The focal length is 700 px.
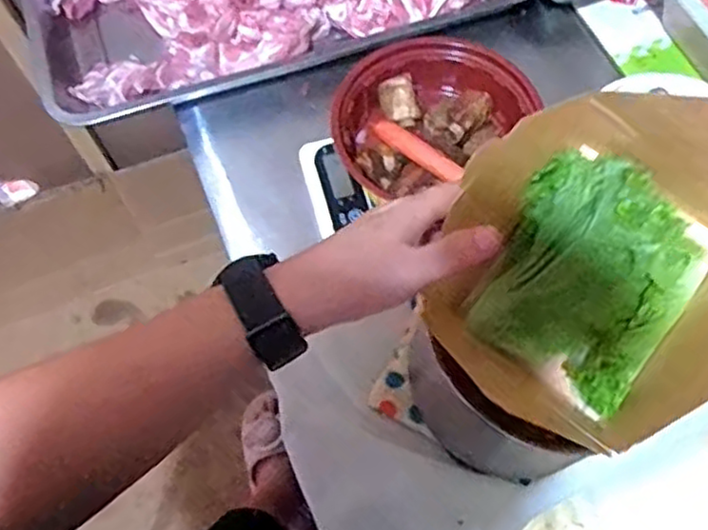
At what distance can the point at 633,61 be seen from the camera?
69.6cm

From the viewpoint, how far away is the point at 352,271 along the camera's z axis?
14.08 inches

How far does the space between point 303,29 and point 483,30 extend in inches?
7.34

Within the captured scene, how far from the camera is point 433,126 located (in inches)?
23.38

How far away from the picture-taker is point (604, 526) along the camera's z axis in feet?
1.718

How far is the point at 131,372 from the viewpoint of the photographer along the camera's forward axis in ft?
1.136

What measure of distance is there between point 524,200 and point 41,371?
1.004 feet

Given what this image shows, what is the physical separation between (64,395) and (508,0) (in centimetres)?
57.8

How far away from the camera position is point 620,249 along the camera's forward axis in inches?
17.94

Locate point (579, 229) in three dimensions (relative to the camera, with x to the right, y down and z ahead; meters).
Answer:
(0.153, -0.025, 0.467)

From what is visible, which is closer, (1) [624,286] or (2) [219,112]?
(1) [624,286]

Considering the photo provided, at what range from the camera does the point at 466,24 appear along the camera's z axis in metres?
0.702

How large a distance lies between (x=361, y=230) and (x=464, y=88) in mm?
276

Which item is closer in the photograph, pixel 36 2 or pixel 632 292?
pixel 632 292

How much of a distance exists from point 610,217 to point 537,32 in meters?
0.330

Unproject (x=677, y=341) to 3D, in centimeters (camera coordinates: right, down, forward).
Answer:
(21.3, 4.9, 45.6)

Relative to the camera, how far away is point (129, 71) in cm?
66.8

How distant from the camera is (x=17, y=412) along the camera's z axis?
1.091ft

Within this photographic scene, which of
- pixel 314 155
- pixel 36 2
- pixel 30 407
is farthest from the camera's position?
pixel 36 2

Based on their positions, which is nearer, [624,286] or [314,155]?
[624,286]

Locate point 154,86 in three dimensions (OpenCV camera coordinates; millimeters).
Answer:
(-190, -173, 675)

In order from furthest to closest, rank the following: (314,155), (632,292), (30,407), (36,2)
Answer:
(36,2) → (314,155) → (632,292) → (30,407)

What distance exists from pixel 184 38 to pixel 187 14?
0.026 metres
